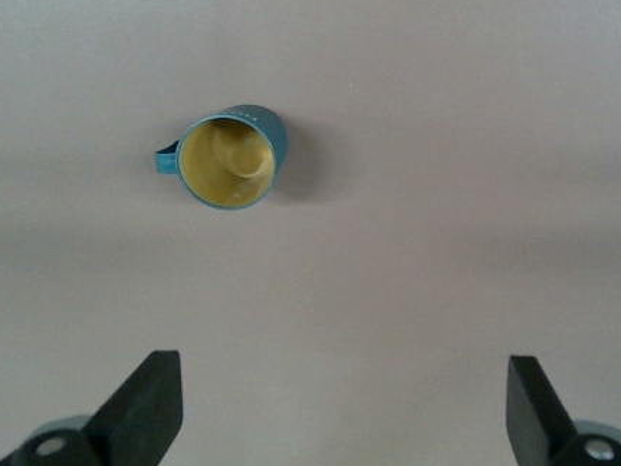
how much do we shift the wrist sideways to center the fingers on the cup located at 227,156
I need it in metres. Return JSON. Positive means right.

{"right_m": -0.141}

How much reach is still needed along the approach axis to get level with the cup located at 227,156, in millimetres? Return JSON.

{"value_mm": 388}

